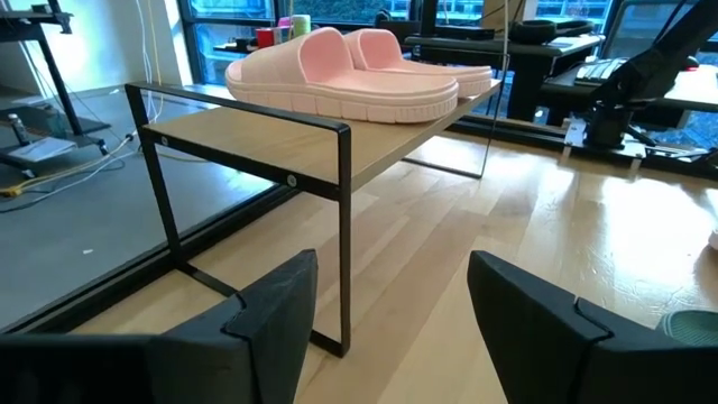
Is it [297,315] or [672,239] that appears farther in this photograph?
[672,239]

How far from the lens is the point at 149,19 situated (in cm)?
379.2

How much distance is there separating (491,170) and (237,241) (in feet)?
1.321

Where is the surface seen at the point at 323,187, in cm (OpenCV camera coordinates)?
(-2.2, -1.0, 20.3)

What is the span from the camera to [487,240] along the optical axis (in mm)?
406

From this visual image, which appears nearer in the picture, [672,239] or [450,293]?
[450,293]

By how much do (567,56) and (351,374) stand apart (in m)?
0.995

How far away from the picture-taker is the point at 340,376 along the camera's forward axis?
0.257 metres

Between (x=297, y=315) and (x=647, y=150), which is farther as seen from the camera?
(x=647, y=150)

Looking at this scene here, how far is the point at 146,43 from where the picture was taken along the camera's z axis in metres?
3.886

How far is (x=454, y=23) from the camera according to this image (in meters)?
1.093

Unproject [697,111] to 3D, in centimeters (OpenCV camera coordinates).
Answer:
(69.9, -19.5, 74.9)

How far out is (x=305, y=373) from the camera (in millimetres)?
259

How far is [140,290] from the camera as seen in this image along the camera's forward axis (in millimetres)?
329

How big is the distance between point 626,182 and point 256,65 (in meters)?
0.550

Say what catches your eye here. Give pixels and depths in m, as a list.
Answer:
- shelf [281,146]: 0.244 m

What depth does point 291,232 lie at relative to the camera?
0.414m

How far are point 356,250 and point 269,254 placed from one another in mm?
91
